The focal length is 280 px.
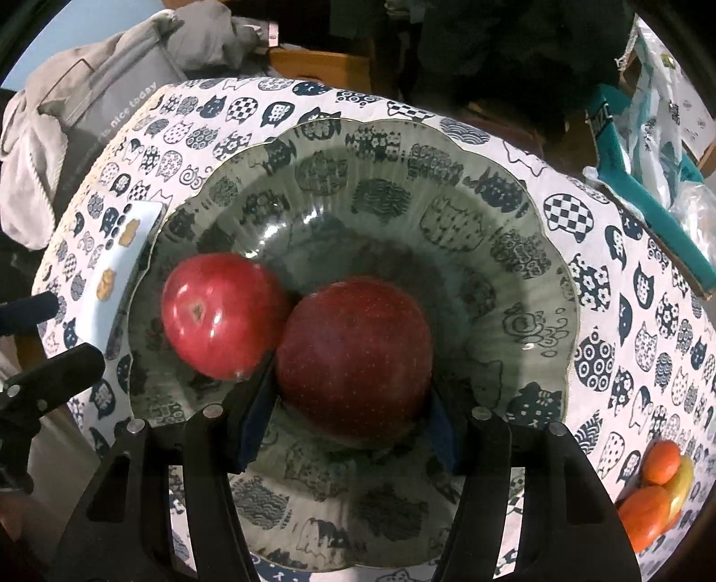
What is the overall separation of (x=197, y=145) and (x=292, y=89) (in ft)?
0.38

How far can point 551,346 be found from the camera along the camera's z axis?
0.12 m

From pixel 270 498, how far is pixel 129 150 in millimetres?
428

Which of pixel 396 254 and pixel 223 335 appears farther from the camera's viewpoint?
pixel 396 254

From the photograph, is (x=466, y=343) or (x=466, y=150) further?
(x=466, y=150)

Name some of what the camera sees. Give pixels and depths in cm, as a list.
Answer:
- dark apple [354, 358]: 8.7 cm
- bowl [528, 251]: 14.6 cm
- shiny apple [219, 314]: 12.1 cm

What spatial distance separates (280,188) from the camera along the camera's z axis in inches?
8.00

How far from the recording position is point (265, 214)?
20.2cm

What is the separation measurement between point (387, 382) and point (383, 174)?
15.0 centimetres

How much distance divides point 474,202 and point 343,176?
96mm

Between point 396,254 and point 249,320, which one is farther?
point 396,254

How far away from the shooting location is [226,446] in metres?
0.06

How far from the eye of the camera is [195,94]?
25.2cm

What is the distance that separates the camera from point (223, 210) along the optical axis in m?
0.20

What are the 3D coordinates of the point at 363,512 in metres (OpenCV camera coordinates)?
(0.010, 0.130, 0.122)

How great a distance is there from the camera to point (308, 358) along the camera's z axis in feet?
0.30

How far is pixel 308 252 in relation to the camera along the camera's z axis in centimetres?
18.6

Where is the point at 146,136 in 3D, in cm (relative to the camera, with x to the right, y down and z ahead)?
(-26.5, -20.3, 25.2)
